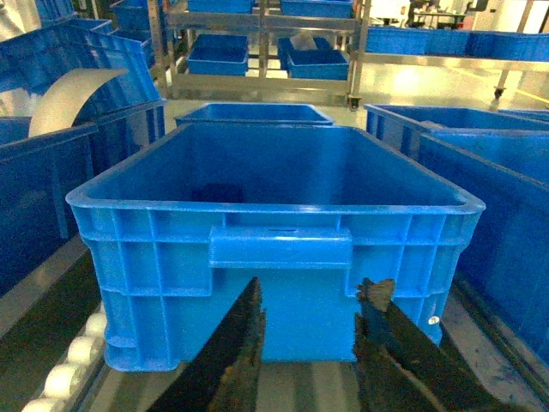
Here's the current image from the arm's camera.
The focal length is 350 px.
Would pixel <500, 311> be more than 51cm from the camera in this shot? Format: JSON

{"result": false}

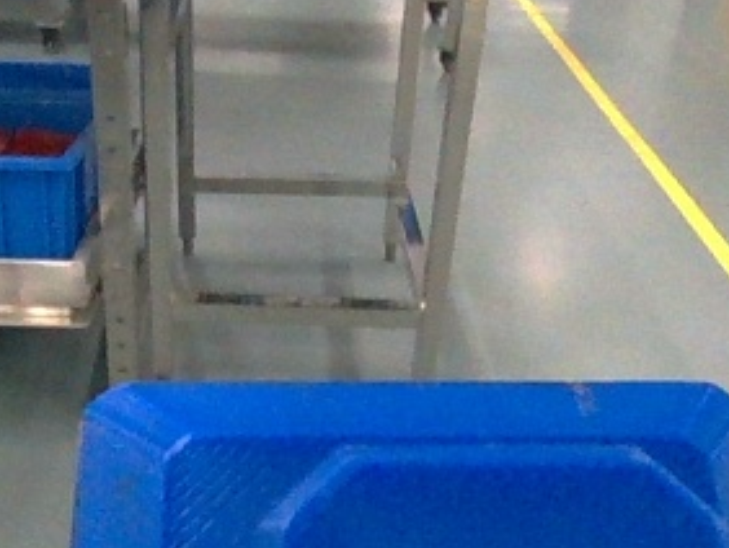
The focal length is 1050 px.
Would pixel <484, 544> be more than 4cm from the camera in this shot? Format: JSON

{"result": true}

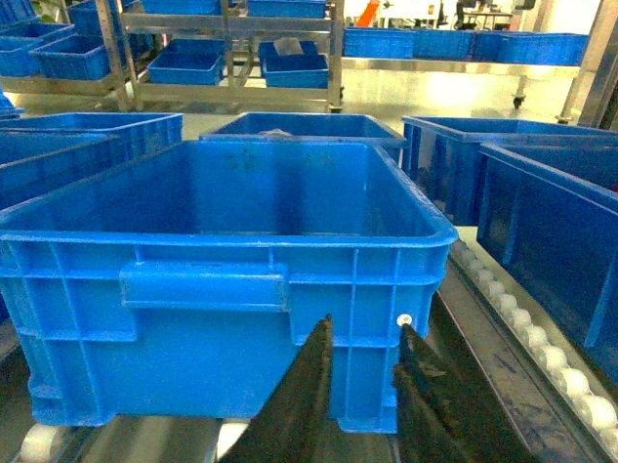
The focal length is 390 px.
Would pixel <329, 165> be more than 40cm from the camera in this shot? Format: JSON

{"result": true}

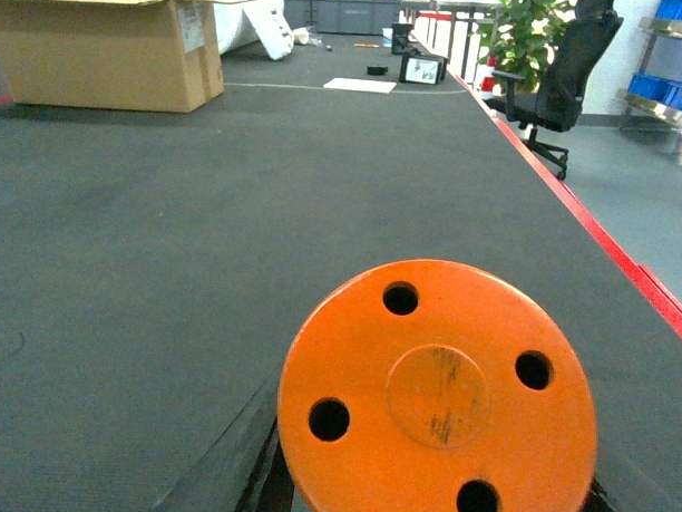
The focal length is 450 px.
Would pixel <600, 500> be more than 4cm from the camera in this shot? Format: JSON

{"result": true}

